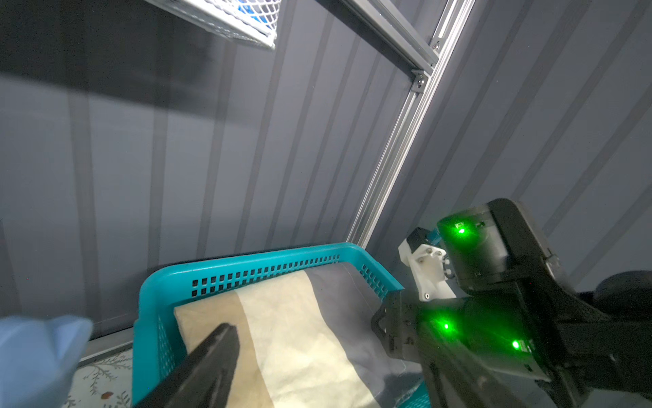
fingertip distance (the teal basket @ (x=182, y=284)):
9.3 in
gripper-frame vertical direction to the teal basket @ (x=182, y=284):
down
